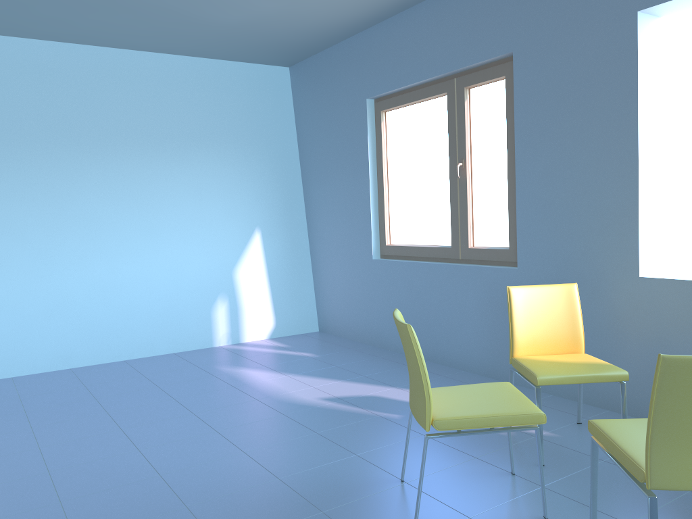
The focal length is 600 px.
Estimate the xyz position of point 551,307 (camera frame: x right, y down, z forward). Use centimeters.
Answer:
(98, 23, 287)

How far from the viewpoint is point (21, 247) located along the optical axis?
4.36 meters

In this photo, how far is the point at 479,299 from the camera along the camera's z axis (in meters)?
3.85

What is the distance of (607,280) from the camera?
307 centimetres

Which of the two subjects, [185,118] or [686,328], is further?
[185,118]

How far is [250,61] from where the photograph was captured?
5.45 m

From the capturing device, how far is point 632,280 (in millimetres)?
2963

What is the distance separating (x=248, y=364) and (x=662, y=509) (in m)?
2.98

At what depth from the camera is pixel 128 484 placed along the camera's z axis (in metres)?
2.48

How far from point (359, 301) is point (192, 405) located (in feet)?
6.15

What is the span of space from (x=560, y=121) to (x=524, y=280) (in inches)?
36.3

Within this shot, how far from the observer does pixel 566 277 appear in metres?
3.28

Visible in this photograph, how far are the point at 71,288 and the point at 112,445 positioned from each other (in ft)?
6.52

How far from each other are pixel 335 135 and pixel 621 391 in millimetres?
3315

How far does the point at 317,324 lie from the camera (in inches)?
221

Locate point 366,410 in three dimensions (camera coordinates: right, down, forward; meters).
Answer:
(0.11, 0.83, 3.30)

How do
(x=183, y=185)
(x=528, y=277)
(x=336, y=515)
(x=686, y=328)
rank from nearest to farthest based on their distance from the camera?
(x=336, y=515)
(x=686, y=328)
(x=528, y=277)
(x=183, y=185)

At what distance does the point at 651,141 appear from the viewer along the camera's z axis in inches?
116

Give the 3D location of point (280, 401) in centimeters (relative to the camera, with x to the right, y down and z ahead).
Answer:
(-38, 83, 351)

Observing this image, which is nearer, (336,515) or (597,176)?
(336,515)

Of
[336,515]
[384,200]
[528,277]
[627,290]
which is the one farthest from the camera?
[384,200]

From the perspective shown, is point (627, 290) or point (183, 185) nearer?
point (627, 290)

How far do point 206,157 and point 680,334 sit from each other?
385 centimetres
